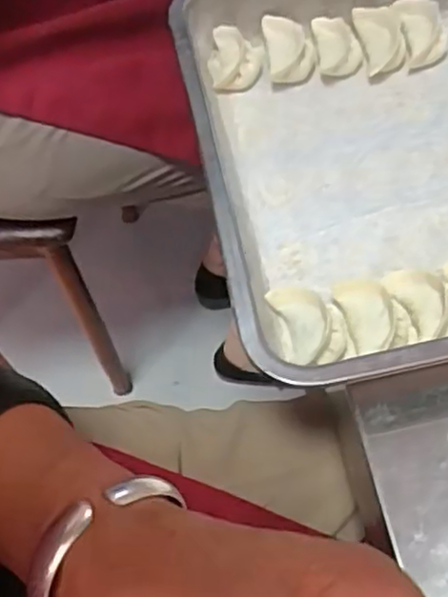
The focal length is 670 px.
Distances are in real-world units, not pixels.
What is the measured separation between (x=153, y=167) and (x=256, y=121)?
0.192m

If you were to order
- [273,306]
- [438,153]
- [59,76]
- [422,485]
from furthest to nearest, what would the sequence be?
[59,76], [438,153], [273,306], [422,485]

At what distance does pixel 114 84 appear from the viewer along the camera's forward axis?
2.106ft

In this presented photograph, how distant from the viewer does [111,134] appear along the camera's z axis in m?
0.653

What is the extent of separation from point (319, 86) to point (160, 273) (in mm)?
763

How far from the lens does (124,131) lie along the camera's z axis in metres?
0.654

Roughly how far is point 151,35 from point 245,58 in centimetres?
20.1

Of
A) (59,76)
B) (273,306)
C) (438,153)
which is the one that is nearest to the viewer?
(273,306)

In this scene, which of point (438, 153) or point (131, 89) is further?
point (131, 89)

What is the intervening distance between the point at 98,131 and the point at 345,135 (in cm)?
25.0

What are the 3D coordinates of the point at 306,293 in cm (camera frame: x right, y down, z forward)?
(5.0, -0.1, 39.9)

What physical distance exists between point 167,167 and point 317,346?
1.165 feet

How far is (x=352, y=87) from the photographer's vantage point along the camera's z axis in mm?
535

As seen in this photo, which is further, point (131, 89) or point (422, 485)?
point (131, 89)

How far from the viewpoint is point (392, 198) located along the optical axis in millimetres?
467

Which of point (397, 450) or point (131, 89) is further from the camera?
point (131, 89)

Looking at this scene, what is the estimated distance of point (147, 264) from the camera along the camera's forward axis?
1273mm

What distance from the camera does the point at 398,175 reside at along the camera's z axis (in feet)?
1.580

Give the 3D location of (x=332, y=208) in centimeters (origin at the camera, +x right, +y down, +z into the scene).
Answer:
(7.6, -6.0, 46.5)

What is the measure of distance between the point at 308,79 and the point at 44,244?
33.5 centimetres

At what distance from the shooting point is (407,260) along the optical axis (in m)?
0.437

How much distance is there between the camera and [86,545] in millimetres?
181

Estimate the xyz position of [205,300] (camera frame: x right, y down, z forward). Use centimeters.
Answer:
(-2.7, 0.8, 112.2)
